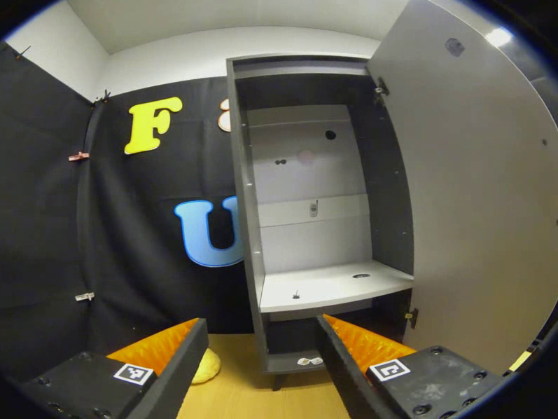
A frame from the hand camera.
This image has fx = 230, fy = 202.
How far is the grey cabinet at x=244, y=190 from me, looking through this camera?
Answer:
In camera coordinates, the grey cabinet at x=244, y=190 has a depth of 0.41 metres.
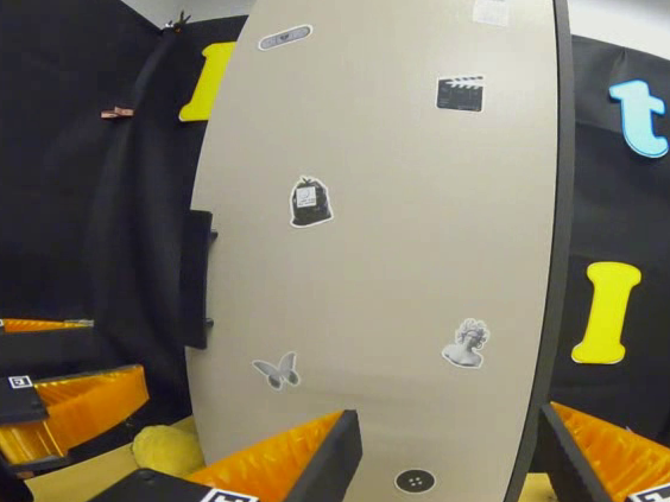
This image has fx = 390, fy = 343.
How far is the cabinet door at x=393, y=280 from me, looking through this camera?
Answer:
In camera coordinates, the cabinet door at x=393, y=280 has a depth of 0.30 metres.
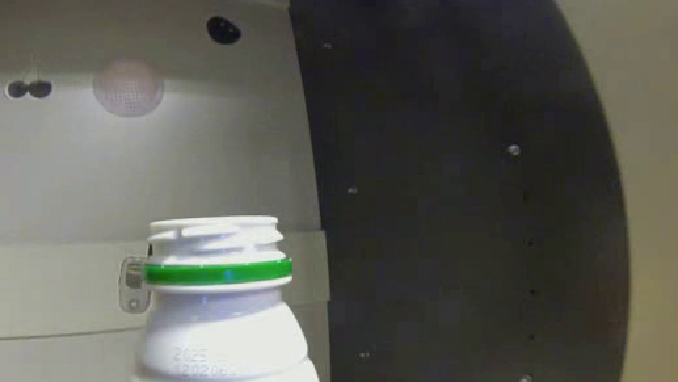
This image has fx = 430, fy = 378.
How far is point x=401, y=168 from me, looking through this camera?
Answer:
In camera coordinates, point x=401, y=168 has a depth of 0.33 metres.
